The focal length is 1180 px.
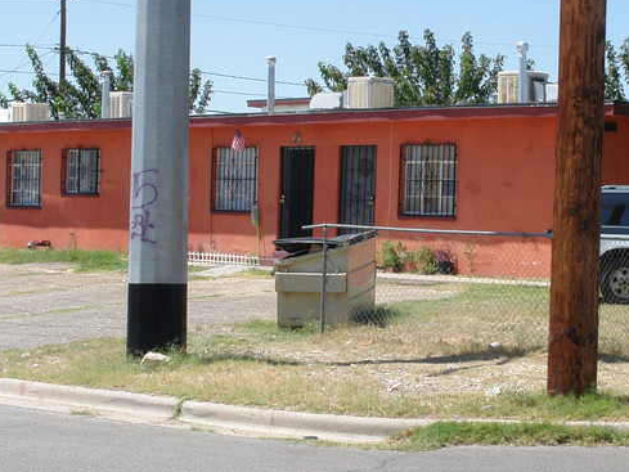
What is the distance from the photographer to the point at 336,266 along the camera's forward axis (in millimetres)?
13373

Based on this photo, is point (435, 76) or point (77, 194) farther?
point (435, 76)

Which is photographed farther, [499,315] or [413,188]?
[413,188]

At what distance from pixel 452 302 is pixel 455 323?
79.4 inches

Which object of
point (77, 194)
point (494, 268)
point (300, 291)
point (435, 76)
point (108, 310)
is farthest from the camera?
point (435, 76)

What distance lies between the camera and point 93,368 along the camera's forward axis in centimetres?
1125

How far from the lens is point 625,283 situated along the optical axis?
1640 cm

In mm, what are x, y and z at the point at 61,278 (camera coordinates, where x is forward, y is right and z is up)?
(20839, -4398, -731)

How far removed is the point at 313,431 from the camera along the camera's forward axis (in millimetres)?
8968

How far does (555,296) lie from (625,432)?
1251 millimetres

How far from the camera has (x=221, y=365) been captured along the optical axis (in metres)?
11.1

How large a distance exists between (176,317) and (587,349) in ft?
13.8

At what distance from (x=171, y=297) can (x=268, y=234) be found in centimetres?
1231

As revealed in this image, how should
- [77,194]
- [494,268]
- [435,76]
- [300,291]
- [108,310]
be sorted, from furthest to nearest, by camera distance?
[435,76], [77,194], [494,268], [108,310], [300,291]

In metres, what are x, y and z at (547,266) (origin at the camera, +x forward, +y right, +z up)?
(19.53, 3.88, -0.52)

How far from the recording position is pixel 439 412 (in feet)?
29.9

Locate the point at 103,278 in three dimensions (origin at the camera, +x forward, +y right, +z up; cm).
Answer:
(2080, -366, -73)

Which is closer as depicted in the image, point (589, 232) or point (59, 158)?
point (589, 232)

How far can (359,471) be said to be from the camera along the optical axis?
7604 millimetres

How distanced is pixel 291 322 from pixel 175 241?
2.47 metres

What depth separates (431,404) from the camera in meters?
9.34

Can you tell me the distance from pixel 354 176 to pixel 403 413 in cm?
1397

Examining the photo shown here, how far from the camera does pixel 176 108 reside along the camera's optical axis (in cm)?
1140
